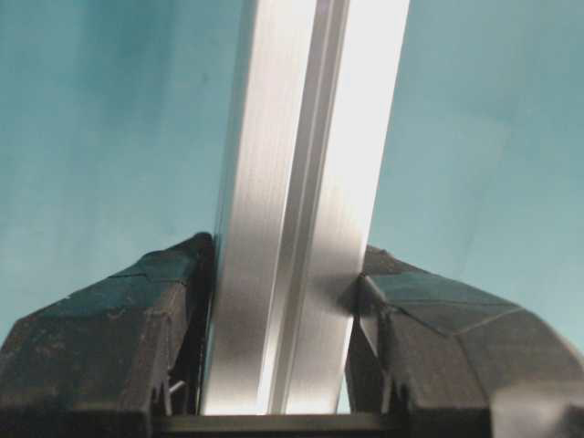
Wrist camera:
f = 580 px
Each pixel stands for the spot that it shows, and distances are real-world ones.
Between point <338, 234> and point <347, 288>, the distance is 1.2 cm.
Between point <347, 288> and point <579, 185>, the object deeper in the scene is point <579, 185>.
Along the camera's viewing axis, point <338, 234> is 11.9 cm out.
